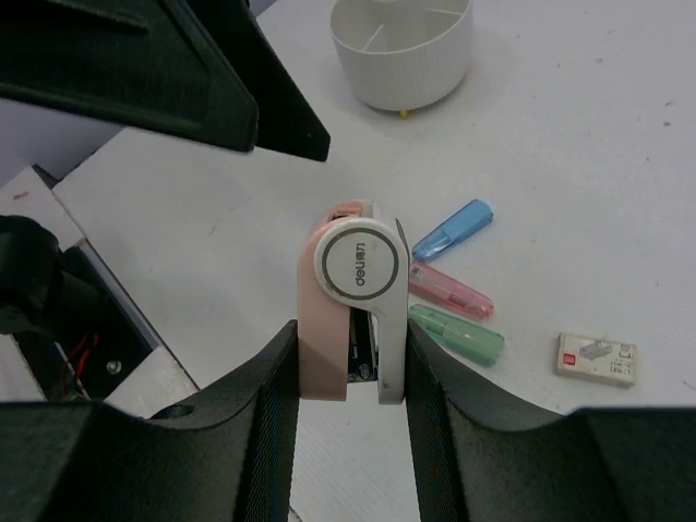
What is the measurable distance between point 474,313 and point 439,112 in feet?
0.806

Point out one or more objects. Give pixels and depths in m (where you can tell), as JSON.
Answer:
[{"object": "white divided tub", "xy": [403, 49]}, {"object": "labelled eraser", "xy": [594, 357], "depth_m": 0.316}]

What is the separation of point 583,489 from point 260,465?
58mm

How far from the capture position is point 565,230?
38.5 cm

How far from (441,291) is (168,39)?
0.310 metres

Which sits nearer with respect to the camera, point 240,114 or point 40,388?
point 240,114

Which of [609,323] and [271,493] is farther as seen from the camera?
[609,323]

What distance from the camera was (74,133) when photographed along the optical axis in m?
0.630

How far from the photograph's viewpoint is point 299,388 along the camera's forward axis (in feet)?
0.405

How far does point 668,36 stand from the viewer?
0.457 meters

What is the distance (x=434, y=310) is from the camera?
1.222ft

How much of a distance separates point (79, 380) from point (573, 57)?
2.068 feet

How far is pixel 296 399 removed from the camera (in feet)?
0.395

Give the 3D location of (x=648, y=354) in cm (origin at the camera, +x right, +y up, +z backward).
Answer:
(23.2, -7.2, -32.2)

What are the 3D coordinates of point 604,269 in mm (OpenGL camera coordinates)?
(220, -7, -360)

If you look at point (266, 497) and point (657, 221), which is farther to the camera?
point (657, 221)

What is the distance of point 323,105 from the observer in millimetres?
538

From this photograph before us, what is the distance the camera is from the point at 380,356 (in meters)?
0.125
